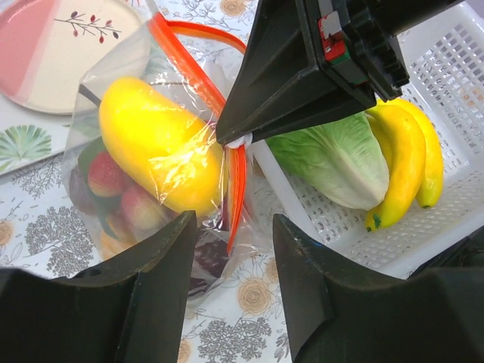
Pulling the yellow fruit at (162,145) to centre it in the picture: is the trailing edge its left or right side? Left.
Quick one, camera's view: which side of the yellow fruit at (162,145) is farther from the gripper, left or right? Left.
